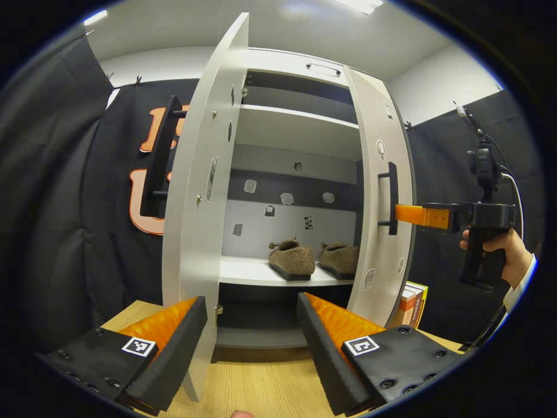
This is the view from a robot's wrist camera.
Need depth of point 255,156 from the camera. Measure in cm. 70
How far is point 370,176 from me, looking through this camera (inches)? 12
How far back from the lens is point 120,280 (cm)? 69
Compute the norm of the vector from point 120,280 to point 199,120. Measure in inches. 41
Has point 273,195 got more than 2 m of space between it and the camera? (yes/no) no
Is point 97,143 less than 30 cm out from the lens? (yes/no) no
